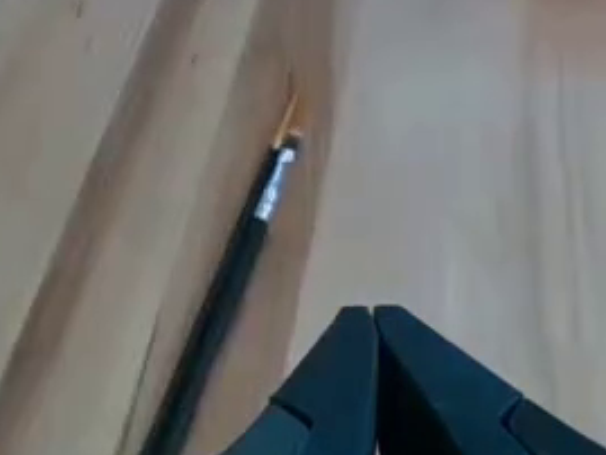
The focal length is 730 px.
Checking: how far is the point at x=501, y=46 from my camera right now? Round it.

27 cm

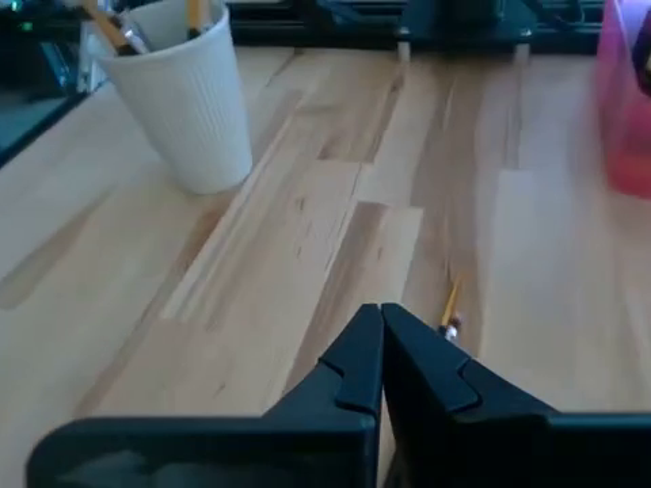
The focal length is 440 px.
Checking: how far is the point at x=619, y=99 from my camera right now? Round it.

26 cm

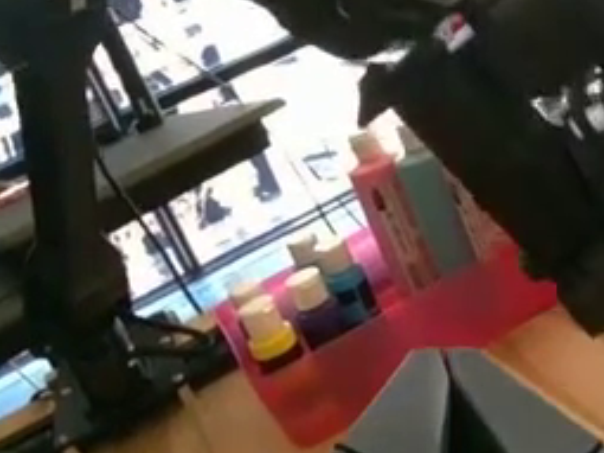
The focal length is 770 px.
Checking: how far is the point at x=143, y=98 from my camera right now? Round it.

149 cm

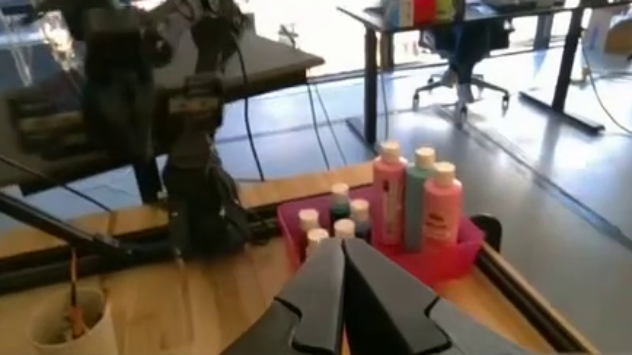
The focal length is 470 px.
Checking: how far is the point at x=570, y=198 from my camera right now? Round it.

232 cm

